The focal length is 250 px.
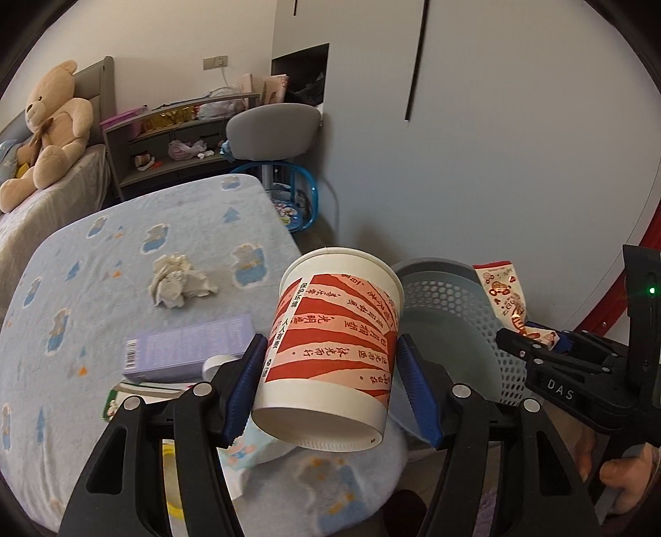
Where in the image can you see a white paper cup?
(330, 350)

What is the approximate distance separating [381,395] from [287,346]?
1.52 inches

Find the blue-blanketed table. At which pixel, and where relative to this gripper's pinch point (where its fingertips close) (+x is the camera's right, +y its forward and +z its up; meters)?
(124, 257), offset (-0.354, 0.195, 0.078)

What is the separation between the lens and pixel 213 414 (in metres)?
0.066

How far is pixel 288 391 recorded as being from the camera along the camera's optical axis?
0.076m

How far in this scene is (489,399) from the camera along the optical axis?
0.308 metres

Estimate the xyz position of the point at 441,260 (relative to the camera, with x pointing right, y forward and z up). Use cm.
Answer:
(15.8, 34.6, 3.2)

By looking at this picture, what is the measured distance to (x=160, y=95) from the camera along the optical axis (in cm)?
105.8

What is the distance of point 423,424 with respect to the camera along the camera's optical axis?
7.4 cm

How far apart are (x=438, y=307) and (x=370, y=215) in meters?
0.434

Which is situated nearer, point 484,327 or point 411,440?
point 411,440

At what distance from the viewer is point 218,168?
111.4 cm

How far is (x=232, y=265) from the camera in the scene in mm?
334

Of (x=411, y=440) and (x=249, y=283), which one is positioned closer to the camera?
(x=411, y=440)

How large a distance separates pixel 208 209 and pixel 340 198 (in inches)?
22.17

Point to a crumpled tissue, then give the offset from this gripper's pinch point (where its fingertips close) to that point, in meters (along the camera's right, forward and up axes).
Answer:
[179,281], offset (-0.180, 0.132, 0.036)

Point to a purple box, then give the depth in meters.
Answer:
(189, 350), 0.205 meters

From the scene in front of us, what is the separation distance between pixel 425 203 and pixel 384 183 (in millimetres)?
158

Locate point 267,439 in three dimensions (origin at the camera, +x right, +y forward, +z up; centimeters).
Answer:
(-4.8, 15.9, -11.7)

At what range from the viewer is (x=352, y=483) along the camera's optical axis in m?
0.165

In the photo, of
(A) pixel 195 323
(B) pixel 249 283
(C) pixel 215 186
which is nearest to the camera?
(A) pixel 195 323
